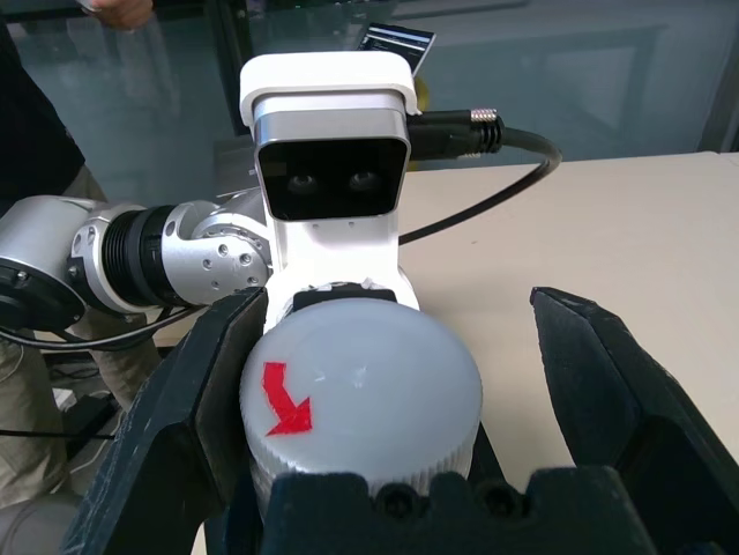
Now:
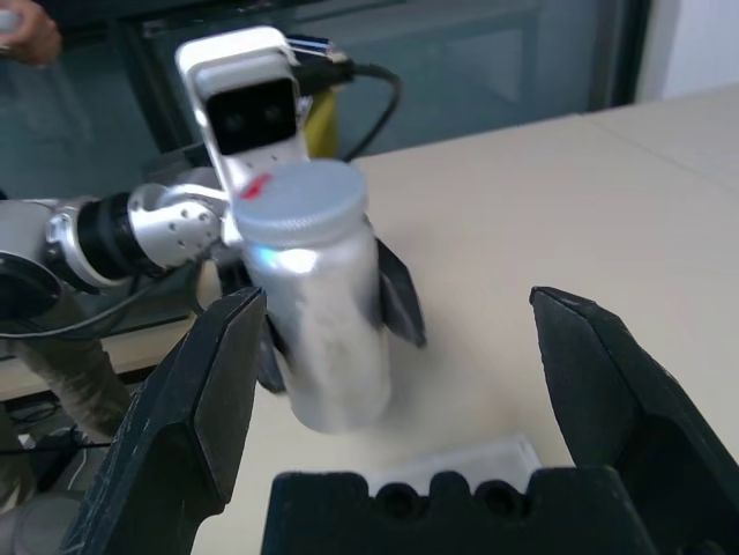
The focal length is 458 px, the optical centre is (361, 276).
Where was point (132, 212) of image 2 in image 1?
[165, 236]
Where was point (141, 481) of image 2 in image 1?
on the gripper
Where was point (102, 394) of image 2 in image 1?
[138, 368]
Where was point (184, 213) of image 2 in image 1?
[222, 249]
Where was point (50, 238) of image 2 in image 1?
[74, 253]
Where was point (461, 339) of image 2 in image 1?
[539, 448]
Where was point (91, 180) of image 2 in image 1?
[167, 153]
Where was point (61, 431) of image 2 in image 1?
[101, 394]
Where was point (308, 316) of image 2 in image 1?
hidden
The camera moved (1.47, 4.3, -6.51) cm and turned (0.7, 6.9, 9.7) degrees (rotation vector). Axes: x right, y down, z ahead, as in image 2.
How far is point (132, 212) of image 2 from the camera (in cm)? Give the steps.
Same point in image 1: (165, 236)
Lens distortion: small
Without the rotation = (165, 236) rotated by (-0.7, -6.9, -9.7) degrees = (92, 280)
Disparity in y = 280 - 212 = 68 px
Pixels from centre = 280 - 276 = 4 px
Depth = (focal length × move down - pixels from centre × move ahead) / disparity = (458 × 4.3 - 4 × (-6.51)) / 68 = (1969.4 - (-26.04)) / 68 = 1995.44 / 68 = 29.3 cm
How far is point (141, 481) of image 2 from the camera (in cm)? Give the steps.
Same point in image 1: it moves with the camera, so can't triangulate
Depth by eye ≈ 6.9 cm
